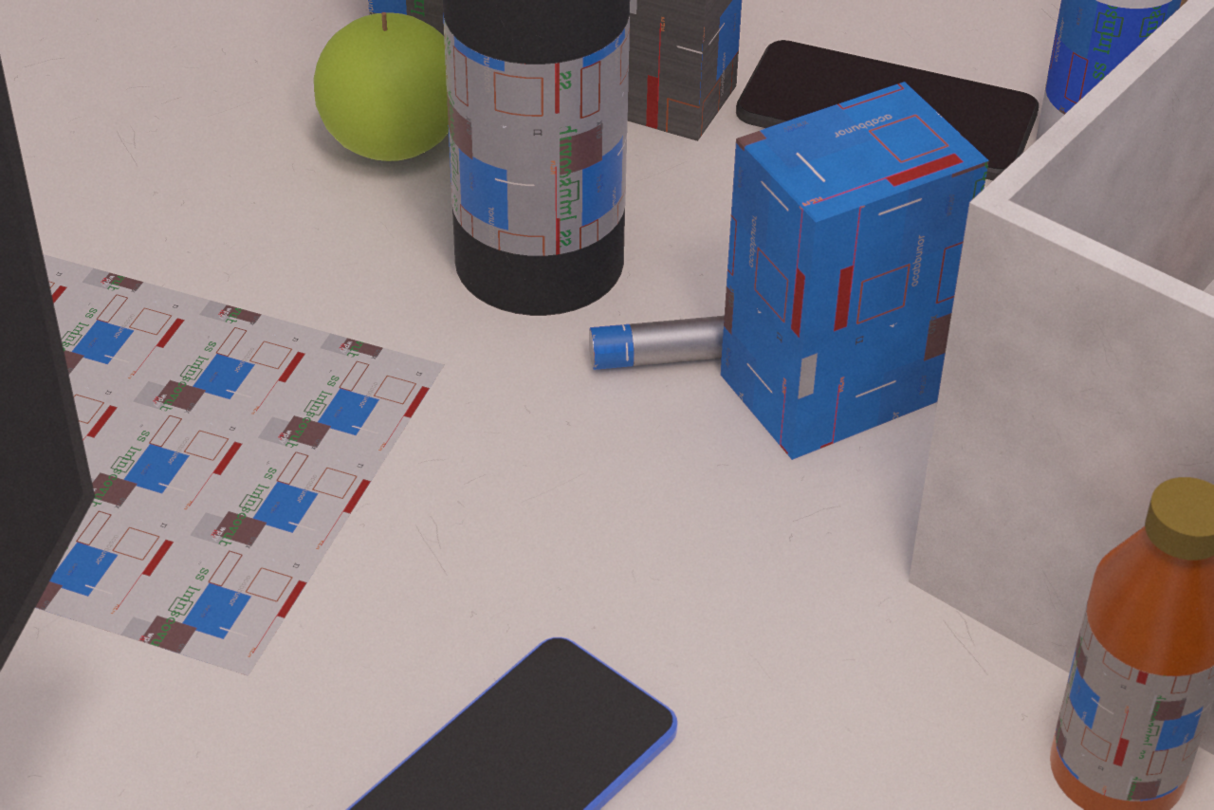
Input: What is the direct line distance between the box at pixel (845, 266) and the bottle at pixel (1143, 661)? Tell me briefly.
Output: Straight-line distance, the box at pixel (845, 266) to the bottle at pixel (1143, 661): 23.3 centimetres.
Input: What's the range from the camera to the battery at pixel (656, 342)? Tell me briefly.
Output: Relative to the camera, the battery at pixel (656, 342) sits at a depth of 109.6 centimetres.
Input: Does the spot at pixel (770, 132) sit beyond the 71 centimetres mark from the camera? Reply YES or NO.
Output: YES
Input: From the camera, how far is the bottle at pixel (1143, 661)? Tell me briefly.
Output: Relative to the camera, the bottle at pixel (1143, 661) sits at a depth of 85.1 centimetres.
